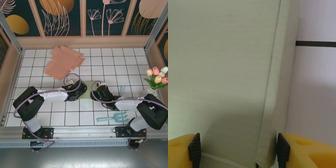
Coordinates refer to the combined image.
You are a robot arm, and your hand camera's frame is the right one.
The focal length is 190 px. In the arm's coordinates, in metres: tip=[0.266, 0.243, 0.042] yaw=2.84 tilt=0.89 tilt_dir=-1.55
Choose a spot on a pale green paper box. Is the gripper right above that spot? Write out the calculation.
Pale green paper box: at (192, 53)
Going straight down, the gripper lands at: (238, 143)
Gap right in the image ≈ -0.026 m
Gap up in the image ≈ 0.051 m
Image right, in the arm's axes = (cos(yaw), sin(yaw)) = (cos(2.84), sin(2.84)) = (-0.955, 0.297)
Image up, in the arm's axes = (-sin(yaw), cos(yaw)) = (-0.297, -0.955)
Move = gap right * image right + gap up * image up = -0.026 * (-0.955, 0.297) + 0.051 * (-0.297, -0.955) = (0.010, -0.056) m
Goal = tip + move = (0.266, 0.243) + (0.010, -0.056) = (0.276, 0.187) m
Distance to move = sqrt(0.010^2 + (-0.056)^2) = 0.057 m
Lined up (within 0.02 m)? 0.057 >= 0.02, so no
